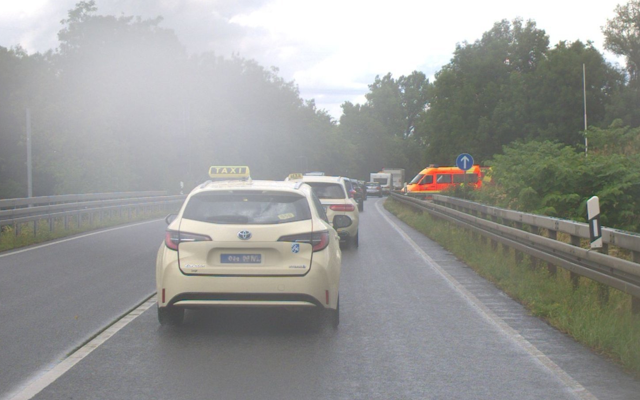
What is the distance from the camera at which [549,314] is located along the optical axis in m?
16.3

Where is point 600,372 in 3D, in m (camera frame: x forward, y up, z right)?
(11.70, -1.33, 2.18)

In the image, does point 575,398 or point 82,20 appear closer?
point 575,398

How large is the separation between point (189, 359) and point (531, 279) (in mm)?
9226

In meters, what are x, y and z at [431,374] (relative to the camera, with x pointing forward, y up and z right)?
(11.73, -1.34, 0.87)

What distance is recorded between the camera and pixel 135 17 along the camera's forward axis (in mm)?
75150

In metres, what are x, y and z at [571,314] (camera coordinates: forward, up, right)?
(16.16, -1.22, 2.69)

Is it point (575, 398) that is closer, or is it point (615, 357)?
point (575, 398)

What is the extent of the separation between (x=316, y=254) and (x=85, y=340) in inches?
87.6

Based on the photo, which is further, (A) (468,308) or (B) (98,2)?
(B) (98,2)

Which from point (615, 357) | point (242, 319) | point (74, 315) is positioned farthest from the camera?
point (74, 315)

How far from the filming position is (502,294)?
1930cm

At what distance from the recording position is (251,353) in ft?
42.4

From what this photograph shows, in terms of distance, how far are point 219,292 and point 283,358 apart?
3.85 ft

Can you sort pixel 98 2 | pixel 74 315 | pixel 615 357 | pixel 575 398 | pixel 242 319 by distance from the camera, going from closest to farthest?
pixel 575 398
pixel 615 357
pixel 242 319
pixel 74 315
pixel 98 2

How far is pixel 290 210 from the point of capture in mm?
14345

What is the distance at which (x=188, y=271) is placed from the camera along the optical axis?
1357cm

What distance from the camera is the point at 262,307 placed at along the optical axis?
1349 cm

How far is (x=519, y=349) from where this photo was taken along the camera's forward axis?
13.2m

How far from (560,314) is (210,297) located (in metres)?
4.48

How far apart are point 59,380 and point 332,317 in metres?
3.45

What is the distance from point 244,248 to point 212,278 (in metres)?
0.39

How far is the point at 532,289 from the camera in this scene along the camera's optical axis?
19156 millimetres
